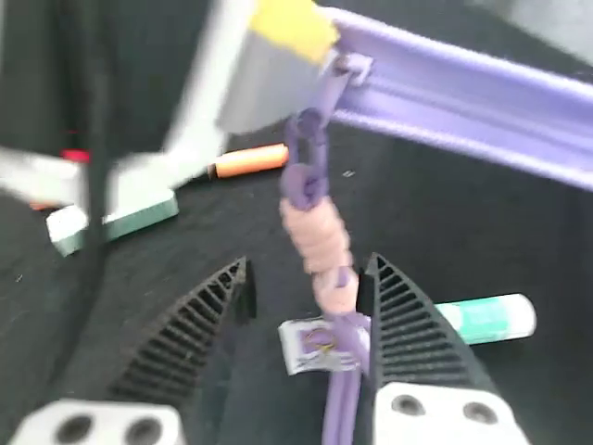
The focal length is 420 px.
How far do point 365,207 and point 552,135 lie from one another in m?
0.14

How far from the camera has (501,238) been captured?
0.24 metres

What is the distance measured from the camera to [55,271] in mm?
211

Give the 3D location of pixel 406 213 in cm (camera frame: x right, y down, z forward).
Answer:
(6.7, -0.3, 24.4)

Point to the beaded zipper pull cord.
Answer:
[318,243]

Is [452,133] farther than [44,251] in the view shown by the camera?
No

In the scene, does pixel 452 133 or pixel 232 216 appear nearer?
pixel 452 133

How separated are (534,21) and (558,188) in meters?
0.33

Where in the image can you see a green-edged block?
[111,219]

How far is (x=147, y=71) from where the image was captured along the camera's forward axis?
0.06m

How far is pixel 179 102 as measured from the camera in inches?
2.49

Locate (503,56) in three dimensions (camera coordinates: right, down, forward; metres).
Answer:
(0.164, -0.126, 0.326)

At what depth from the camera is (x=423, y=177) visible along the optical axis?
0.26 metres

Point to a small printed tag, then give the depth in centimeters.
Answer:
[309,345], 19.6 centimeters

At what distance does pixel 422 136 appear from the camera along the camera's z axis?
122 millimetres

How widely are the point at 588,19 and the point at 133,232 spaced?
0.50m

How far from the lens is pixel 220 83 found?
0.06 metres

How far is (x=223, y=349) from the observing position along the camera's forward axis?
0.331 ft

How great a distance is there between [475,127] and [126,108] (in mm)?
93

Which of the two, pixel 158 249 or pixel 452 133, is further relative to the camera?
pixel 158 249

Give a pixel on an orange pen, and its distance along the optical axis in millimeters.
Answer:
[246, 160], 248 millimeters
